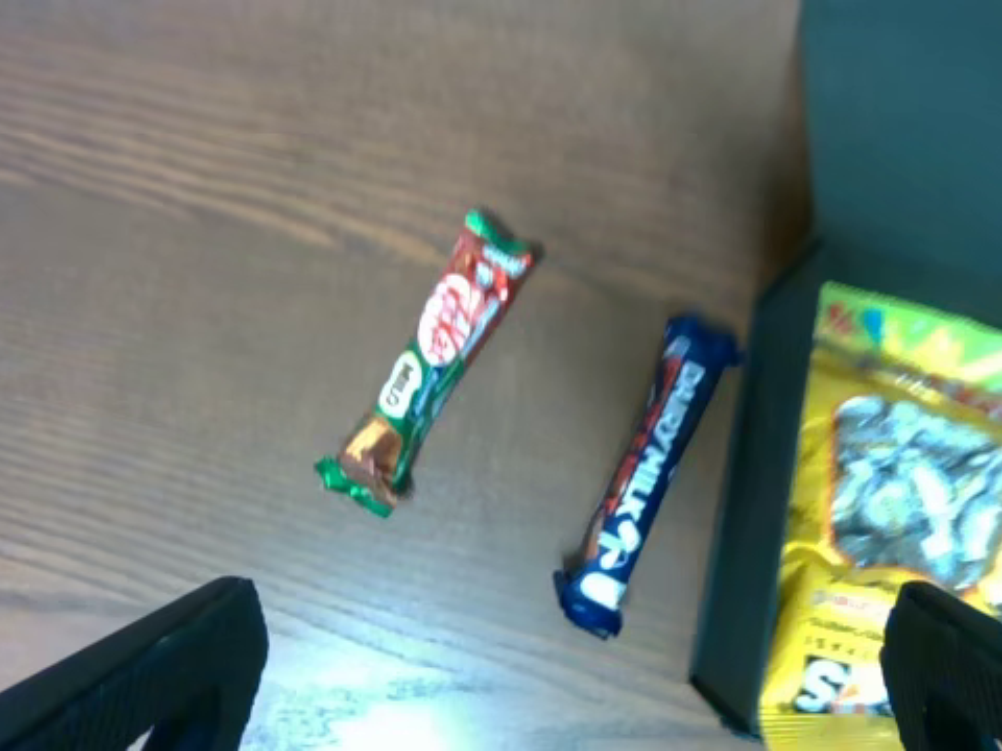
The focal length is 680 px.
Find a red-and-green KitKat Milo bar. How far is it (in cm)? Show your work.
Position in the image: (366, 472)
Opposite edges: (351, 495), (508, 234)
Size in the image = √((508 - 351)² + (495 - 234)²) = 305 px
True size ≈ 13.7 cm
Depth = focal length · true size / size in the image = 680 · 13.7 / 305 = 30.5 cm
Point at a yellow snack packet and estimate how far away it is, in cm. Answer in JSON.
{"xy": [927, 414], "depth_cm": 26.8}
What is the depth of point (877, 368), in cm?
29.4
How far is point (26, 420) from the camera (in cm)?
31.3
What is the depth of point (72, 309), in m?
0.325
